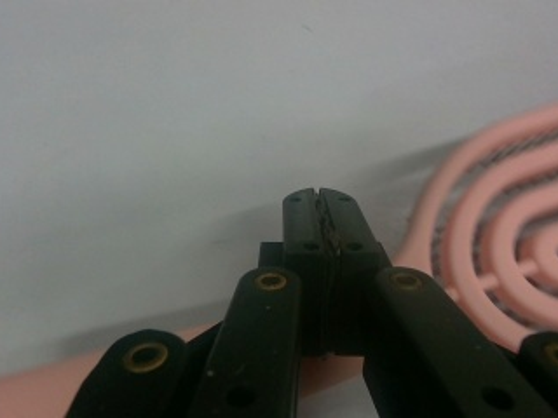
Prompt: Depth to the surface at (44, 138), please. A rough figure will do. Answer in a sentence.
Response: Looking through the camera, the surface at (44, 138) is about 14 centimeters away.

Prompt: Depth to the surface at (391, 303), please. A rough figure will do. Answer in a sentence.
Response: Looking through the camera, the surface at (391, 303) is about 6 centimeters away.

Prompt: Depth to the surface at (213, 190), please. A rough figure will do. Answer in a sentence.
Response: Looking through the camera, the surface at (213, 190) is about 13 centimeters away.

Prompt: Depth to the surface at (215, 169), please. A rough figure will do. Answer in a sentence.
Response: Looking through the camera, the surface at (215, 169) is about 14 centimeters away.

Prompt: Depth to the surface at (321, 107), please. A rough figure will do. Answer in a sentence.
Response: Looking through the camera, the surface at (321, 107) is about 15 centimeters away.

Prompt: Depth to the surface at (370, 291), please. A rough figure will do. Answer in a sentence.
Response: Looking through the camera, the surface at (370, 291) is about 7 centimeters away.

